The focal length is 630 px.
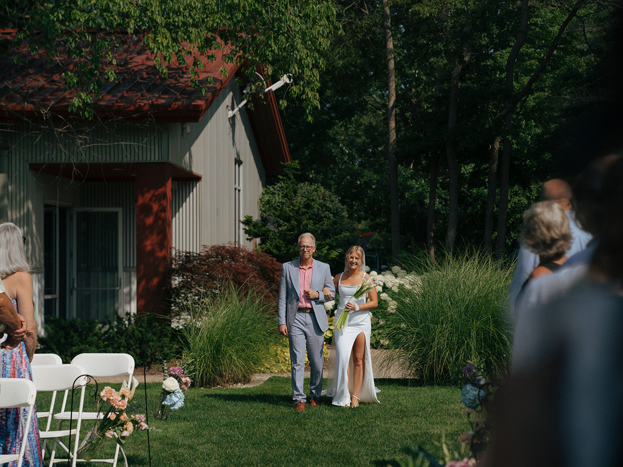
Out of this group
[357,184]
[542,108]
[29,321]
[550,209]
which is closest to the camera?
[550,209]

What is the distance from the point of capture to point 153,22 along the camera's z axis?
9.20 m

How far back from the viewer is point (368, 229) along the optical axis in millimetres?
38512

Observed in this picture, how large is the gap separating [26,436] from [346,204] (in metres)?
28.5

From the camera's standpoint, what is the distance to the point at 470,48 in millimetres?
22033

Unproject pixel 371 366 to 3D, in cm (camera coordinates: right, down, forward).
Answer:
(76, 170, 805)

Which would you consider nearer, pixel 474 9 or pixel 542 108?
pixel 542 108

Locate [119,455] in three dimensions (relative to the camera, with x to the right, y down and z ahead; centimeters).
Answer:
(-180, 208, 585)

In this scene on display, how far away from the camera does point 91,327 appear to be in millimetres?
10245

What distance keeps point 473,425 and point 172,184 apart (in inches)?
407

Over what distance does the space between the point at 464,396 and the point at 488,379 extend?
110cm

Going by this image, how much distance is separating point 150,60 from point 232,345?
236 inches

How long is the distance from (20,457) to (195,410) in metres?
4.06

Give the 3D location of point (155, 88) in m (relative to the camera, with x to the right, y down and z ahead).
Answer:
(-2.73, -2.54, 10.97)

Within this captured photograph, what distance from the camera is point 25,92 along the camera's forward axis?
10.5 meters

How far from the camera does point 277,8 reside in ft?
33.1

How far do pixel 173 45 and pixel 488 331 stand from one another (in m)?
6.20

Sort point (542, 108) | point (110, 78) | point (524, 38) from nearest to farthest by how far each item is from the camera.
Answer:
1. point (542, 108)
2. point (110, 78)
3. point (524, 38)

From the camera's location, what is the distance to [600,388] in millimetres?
607

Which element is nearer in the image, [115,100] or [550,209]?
[550,209]

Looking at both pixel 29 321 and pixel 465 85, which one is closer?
pixel 29 321

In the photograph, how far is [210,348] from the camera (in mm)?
9504

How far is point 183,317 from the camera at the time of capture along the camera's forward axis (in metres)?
10.5
